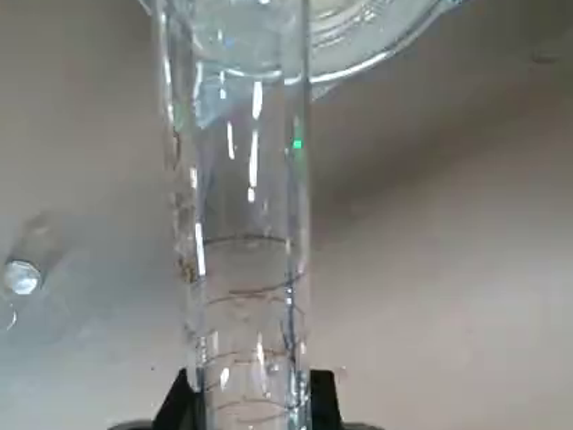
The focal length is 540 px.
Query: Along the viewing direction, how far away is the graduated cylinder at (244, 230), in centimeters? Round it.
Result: 13
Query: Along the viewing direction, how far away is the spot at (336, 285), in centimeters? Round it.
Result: 44
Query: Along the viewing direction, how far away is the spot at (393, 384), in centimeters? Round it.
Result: 48
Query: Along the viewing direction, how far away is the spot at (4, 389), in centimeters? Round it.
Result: 48
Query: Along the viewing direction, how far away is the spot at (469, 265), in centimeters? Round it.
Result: 43
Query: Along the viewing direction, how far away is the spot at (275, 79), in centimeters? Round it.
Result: 12
